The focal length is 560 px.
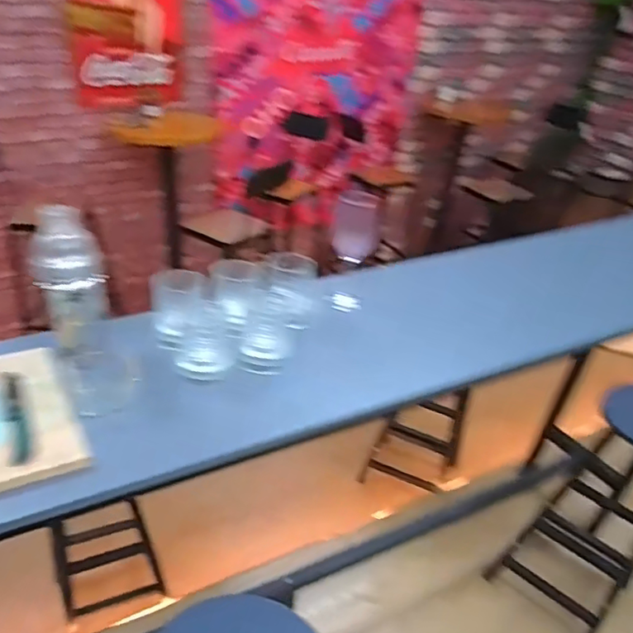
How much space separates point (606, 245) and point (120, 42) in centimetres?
196.0

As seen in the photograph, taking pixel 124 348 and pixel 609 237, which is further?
pixel 609 237

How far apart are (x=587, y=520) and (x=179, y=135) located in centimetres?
212.6

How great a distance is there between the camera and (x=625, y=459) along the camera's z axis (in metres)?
1.57

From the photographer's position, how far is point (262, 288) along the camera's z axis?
92.4cm

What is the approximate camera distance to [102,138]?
8.012 feet

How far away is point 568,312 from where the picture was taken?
5.592 feet

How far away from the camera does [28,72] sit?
228.9cm

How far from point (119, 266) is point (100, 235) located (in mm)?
149

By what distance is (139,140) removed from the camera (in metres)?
2.47

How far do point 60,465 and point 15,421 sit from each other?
98 mm

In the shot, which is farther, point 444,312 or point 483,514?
point 444,312

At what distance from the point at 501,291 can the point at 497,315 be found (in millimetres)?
72

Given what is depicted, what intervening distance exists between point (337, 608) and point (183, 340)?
41.29 inches

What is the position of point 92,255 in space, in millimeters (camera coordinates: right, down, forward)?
(-312, -76, 774)

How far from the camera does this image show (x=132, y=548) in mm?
1397

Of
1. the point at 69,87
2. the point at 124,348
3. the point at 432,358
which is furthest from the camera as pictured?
the point at 69,87

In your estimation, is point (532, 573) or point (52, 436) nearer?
point (52, 436)

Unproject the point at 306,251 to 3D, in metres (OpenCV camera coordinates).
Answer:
(-0.059, -0.270, 2.737)

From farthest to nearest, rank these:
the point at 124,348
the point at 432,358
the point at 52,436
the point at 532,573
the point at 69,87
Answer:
1. the point at 69,87
2. the point at 432,358
3. the point at 532,573
4. the point at 124,348
5. the point at 52,436

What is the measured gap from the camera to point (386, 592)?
150.5cm

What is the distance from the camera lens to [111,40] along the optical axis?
2.42m

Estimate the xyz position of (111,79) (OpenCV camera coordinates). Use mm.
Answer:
(-866, -942, 2480)
